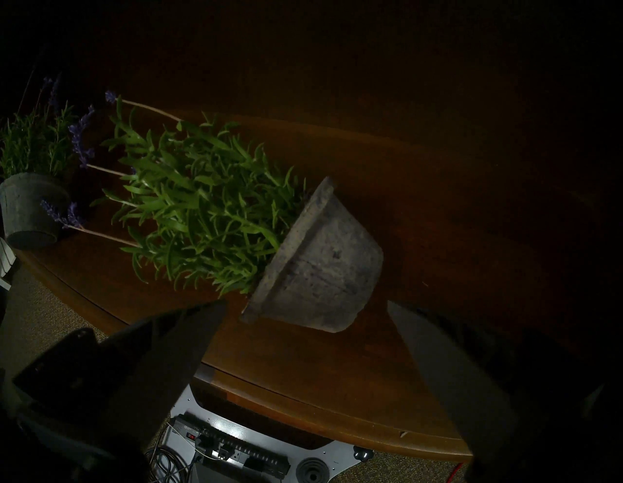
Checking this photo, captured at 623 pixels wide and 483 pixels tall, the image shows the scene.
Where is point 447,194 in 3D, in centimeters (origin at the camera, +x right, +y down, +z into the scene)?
(14.4, -4.7, 23.2)

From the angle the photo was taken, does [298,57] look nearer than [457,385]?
No

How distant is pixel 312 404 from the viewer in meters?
0.149

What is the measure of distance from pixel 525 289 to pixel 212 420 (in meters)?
0.874

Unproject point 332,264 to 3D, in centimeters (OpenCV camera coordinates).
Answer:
(1.3, 1.3, 11.8)

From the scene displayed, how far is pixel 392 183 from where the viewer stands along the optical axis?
0.242 metres

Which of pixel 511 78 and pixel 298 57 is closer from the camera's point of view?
pixel 511 78

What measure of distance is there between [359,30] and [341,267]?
8.63 inches

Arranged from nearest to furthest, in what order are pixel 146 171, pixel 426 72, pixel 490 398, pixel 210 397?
pixel 490 398
pixel 146 171
pixel 426 72
pixel 210 397

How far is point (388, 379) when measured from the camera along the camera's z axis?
0.154 metres

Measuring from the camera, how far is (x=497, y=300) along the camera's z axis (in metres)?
0.175

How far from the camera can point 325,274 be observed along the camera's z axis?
11.7 centimetres

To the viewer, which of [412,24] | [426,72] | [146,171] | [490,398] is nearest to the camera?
[490,398]

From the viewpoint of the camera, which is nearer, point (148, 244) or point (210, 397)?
point (148, 244)

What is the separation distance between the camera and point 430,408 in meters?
0.142

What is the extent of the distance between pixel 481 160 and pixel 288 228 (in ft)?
0.862

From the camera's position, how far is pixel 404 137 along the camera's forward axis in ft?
0.863

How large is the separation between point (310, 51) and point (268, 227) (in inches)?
8.25

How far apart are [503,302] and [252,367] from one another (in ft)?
0.674

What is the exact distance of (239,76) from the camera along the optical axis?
262mm

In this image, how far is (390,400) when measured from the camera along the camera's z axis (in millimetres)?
147

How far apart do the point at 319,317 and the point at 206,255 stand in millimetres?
71

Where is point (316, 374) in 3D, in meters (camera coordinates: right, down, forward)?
(0.006, 0.094, 0.158)
